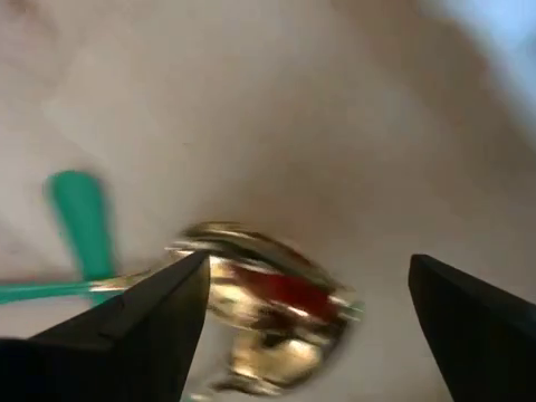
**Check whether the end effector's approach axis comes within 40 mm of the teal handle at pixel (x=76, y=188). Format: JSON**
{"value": false}

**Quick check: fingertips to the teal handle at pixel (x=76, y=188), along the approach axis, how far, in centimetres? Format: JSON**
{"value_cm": 3.3}

